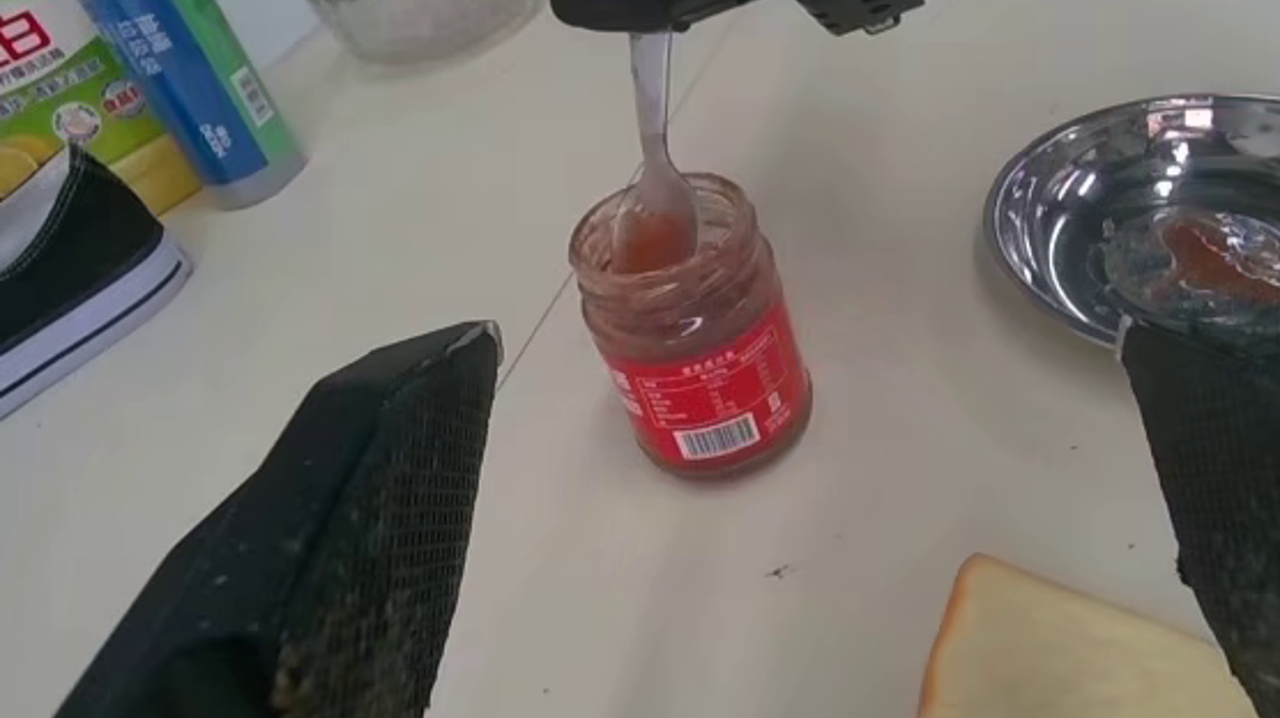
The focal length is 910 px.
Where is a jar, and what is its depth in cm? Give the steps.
Position in the image: (694, 337)
Opposite edges: (602, 353), (783, 301)
Size in the image = sqrt((783 - 602)^2 + (353 - 301)^2) = 188 px
True size: about 5.2 cm
Distance = focal length * true size / size in the image = 910 * 5.2 / 188 = 25.2 cm
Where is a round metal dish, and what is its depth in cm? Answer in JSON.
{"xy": [1276, 217], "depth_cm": 30.2}
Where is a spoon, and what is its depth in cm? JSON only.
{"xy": [657, 222], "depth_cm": 25.3}
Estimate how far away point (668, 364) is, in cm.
24.5
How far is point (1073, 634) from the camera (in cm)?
20.2
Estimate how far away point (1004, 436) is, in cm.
26.6
